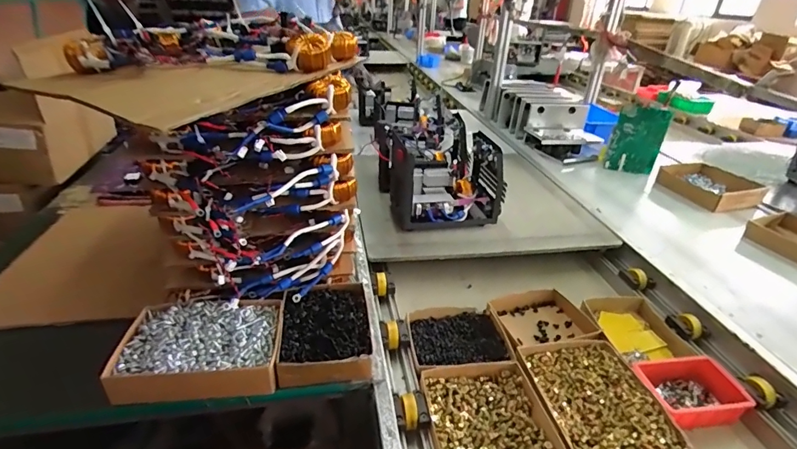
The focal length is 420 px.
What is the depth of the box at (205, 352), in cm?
61.7
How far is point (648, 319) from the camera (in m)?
0.79
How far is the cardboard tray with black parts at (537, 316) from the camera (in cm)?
82.0
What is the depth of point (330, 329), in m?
0.63
